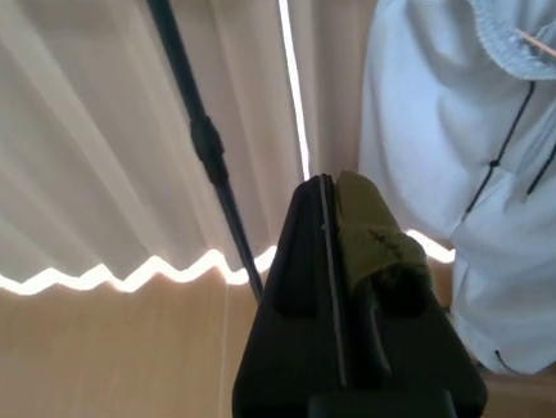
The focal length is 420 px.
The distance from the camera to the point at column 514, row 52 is 36.7 centimetres.
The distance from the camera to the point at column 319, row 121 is 77.3 centimetres.
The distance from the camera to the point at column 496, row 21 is 37.9 centimetres.
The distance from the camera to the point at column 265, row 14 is 61.9 centimetres.
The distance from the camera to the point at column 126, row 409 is 111.6 centimetres.
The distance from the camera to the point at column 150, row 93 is 76.9 centimetres.
